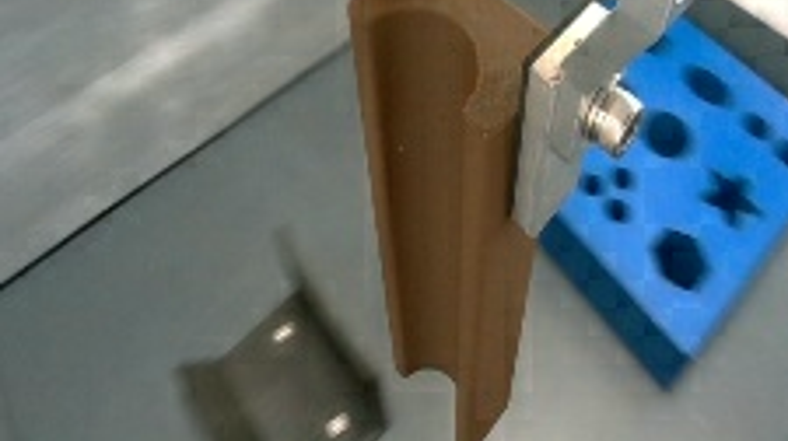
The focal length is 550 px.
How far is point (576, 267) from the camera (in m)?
0.453
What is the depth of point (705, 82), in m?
0.516
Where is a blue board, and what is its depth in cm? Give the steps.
Pixel: (660, 239)
Opposite edges: (597, 302), (758, 82)
Span in pixels = sqrt((758 - 597)^2 + (302 - 82)^2) = 273 px
True span: about 22.8 cm
Depth = focal length * true span / span in pixels = 550 * 22.8 / 273 = 45.9 cm
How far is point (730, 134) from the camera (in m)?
0.472
